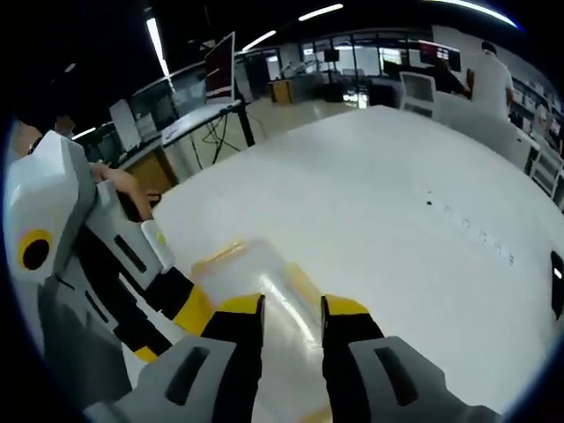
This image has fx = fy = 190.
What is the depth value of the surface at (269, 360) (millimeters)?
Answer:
152 millimeters
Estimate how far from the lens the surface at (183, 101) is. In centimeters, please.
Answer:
362.3 centimeters
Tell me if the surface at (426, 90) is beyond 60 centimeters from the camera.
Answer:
yes
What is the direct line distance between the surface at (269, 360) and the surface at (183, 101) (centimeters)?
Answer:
537.0 centimeters
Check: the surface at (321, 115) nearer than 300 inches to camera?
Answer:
yes
